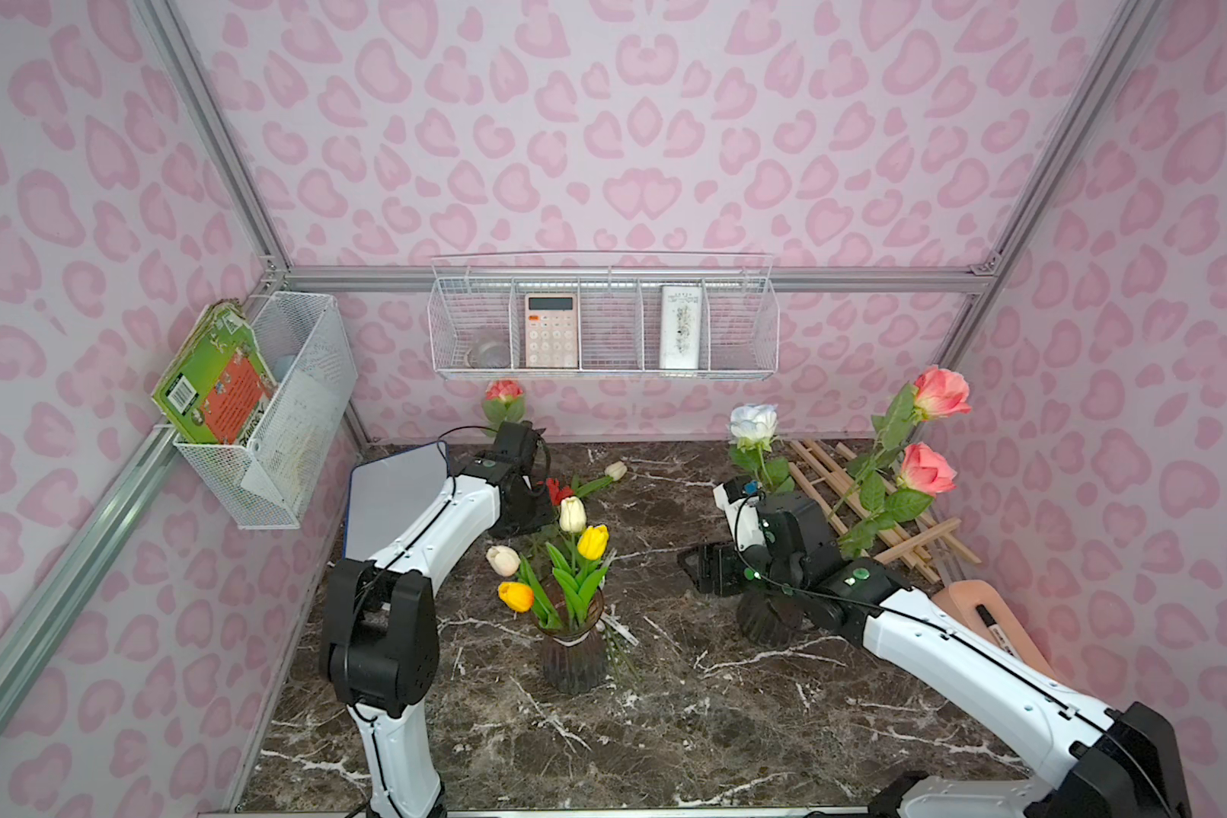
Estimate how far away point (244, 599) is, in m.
0.893
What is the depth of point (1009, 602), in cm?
95.8
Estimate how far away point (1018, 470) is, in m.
0.959
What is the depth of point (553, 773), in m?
0.814
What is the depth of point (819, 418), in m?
1.227
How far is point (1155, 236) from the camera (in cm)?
71.2
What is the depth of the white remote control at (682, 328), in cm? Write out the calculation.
Endpoints: (682, 285), (682, 370)
Actual span ≈ 13.5 cm
Span in the image = 370 − 285 = 85 px
Focal length ≈ 570 px
Distance from the camera = focal length × actual span / span in the image = 570 × 13.5 / 85 = 90.5 cm
